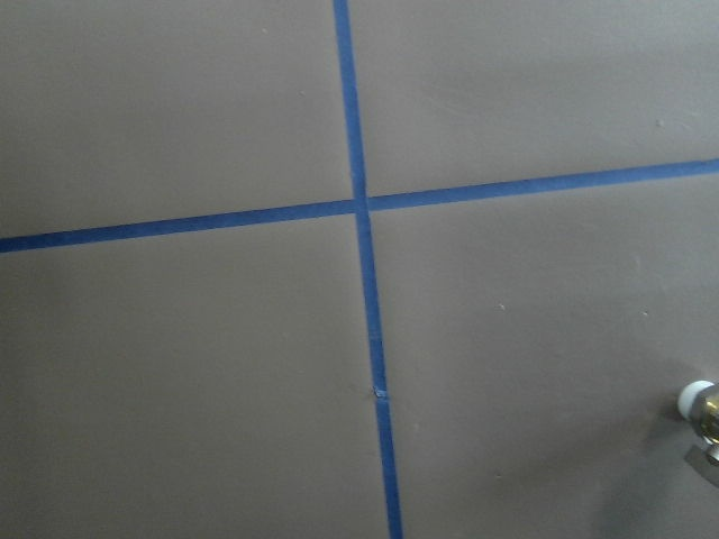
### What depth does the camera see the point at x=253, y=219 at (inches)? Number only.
14.1

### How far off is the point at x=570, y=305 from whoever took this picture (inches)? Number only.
14.3

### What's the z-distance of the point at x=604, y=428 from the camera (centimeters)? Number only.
37.0

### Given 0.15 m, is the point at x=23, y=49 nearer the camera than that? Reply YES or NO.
NO.

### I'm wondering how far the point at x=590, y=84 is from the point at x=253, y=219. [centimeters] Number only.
24.4

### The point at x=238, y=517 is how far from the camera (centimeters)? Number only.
37.3

